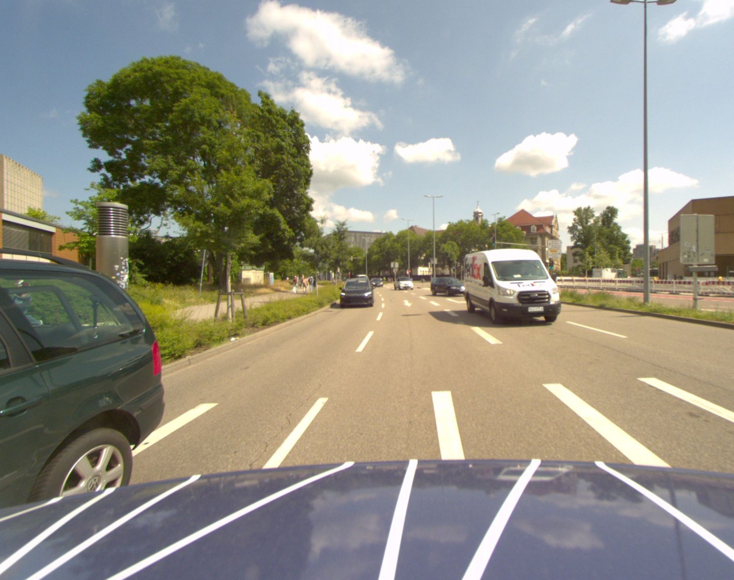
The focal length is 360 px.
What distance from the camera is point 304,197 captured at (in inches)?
1233

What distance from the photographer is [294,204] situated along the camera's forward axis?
105 feet

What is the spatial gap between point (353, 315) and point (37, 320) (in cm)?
1432

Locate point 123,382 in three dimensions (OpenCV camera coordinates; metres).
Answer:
(-1.67, 0.64, 2.81)

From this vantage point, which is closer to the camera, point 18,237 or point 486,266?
point 486,266

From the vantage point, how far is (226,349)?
8.87 m

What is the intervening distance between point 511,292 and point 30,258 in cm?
2777

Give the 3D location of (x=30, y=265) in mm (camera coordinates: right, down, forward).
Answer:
(-19572, -1511, 24338)

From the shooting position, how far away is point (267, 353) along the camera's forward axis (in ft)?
28.8

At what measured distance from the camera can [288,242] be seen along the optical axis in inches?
1372

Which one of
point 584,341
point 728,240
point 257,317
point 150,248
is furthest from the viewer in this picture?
point 150,248

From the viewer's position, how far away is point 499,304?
10.6 meters

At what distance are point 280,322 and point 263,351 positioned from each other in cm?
379

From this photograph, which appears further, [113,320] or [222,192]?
[222,192]

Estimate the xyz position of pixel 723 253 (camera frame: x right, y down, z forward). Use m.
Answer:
(28.67, -2.90, 25.41)

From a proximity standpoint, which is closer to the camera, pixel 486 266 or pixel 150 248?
pixel 486 266

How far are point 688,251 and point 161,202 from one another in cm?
3950

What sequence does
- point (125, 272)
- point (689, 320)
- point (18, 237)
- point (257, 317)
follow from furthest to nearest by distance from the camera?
1. point (18, 237)
2. point (125, 272)
3. point (257, 317)
4. point (689, 320)

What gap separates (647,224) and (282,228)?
950 inches

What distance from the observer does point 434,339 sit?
9534 millimetres

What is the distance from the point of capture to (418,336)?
10121 millimetres

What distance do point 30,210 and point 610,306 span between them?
223ft

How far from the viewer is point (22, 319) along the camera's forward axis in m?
2.52
